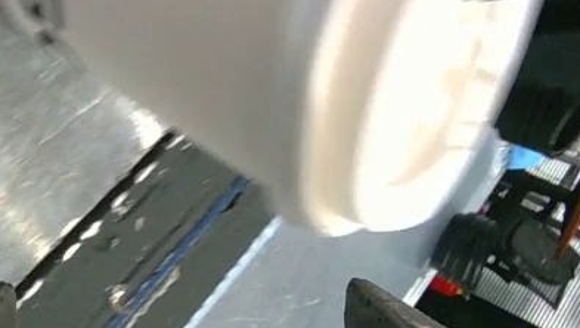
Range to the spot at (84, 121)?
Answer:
22.3 centimetres.
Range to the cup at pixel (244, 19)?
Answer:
11.6 centimetres.
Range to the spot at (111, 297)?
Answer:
27.6 centimetres.
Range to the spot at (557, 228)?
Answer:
383.5 centimetres.
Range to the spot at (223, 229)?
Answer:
33.6 centimetres.
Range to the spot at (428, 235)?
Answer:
74.7 centimetres.
